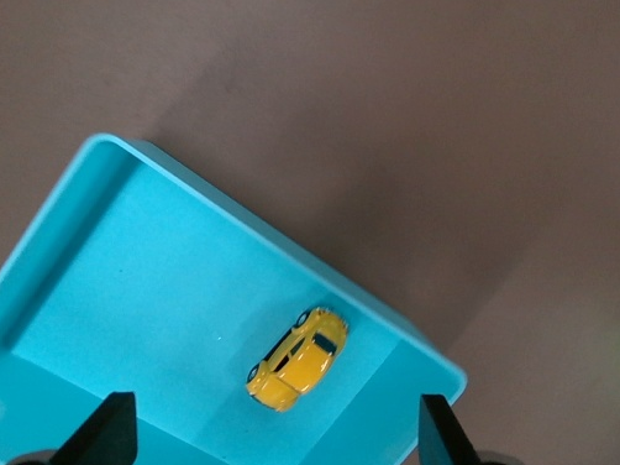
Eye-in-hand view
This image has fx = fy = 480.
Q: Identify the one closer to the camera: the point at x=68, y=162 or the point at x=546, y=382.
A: The point at x=68, y=162
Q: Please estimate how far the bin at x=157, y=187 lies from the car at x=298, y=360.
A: 18.8cm
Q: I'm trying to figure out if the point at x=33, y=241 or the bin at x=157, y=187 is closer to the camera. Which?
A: The point at x=33, y=241
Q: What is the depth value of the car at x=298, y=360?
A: 41.2cm
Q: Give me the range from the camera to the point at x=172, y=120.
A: 38.4cm
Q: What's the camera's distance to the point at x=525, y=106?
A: 41.9cm
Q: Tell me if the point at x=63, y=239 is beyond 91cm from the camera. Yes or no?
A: No
